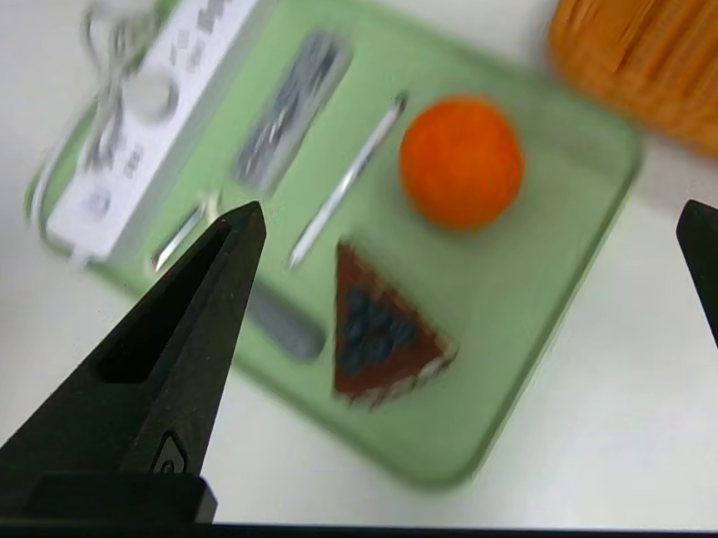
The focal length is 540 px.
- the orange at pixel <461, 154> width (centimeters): 7.3
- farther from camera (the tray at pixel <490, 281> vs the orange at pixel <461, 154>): tray
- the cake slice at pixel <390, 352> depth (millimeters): 301
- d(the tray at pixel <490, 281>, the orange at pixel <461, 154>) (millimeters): 93
